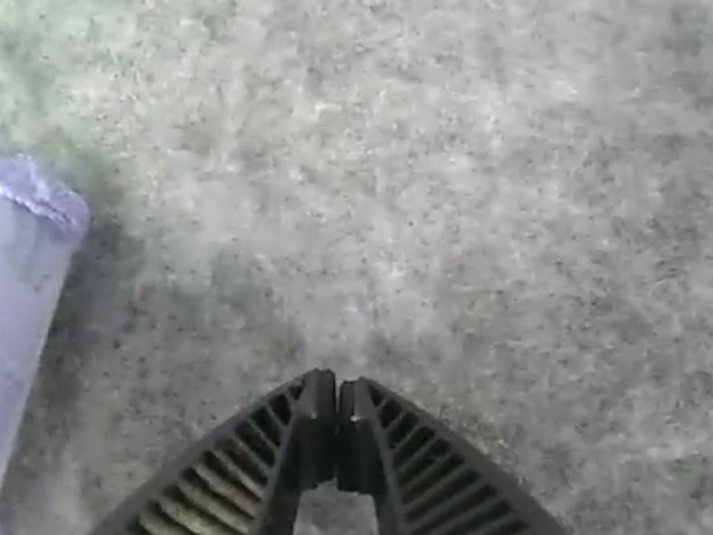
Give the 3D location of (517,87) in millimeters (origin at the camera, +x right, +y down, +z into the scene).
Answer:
(33, -37, 150)

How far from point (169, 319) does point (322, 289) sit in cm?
3.0

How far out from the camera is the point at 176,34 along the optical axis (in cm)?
16.0

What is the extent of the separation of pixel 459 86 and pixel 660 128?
42mm

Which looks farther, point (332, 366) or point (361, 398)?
point (332, 366)

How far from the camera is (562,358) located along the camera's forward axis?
13.4cm

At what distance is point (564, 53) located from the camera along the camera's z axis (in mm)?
151

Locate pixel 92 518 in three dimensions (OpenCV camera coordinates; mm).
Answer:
(-48, 46, 135)

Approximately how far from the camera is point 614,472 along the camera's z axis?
12.7cm

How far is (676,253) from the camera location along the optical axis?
137 mm

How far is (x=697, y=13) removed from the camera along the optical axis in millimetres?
150

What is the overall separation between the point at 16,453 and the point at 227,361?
0.139 ft

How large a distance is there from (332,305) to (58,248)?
5.1cm

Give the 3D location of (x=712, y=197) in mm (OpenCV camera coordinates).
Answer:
(70, -14, 139)

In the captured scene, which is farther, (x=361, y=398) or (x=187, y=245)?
(x=187, y=245)

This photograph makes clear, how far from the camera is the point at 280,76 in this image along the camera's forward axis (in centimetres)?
15.5

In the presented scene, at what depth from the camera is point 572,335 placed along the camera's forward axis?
5.30 inches

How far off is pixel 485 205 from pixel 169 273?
0.064 meters

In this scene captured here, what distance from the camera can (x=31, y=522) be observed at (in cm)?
13.6

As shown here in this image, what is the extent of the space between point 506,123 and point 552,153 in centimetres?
1.1
